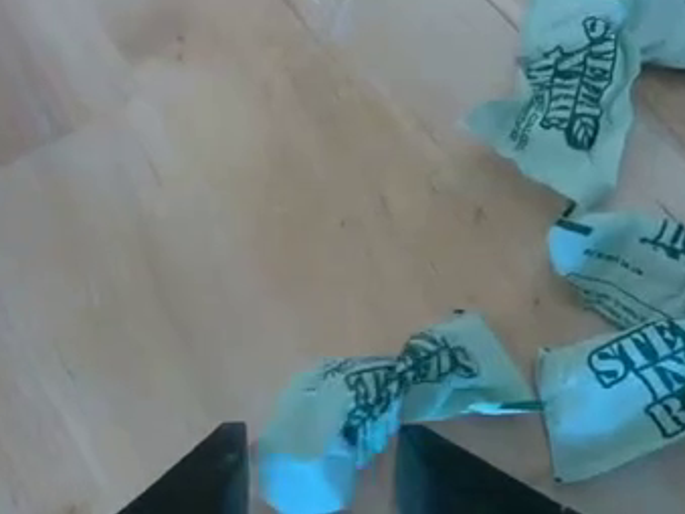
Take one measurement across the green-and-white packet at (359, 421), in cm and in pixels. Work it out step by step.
Physical span ≈ 5.0 cm
Edge pixels: (259, 473), (504, 348)
Apparent span = √((504 − 259)² + (473 − 348)²) = 275 px
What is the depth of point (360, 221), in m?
0.14
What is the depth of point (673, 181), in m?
0.13
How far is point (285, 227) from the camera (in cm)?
14.2
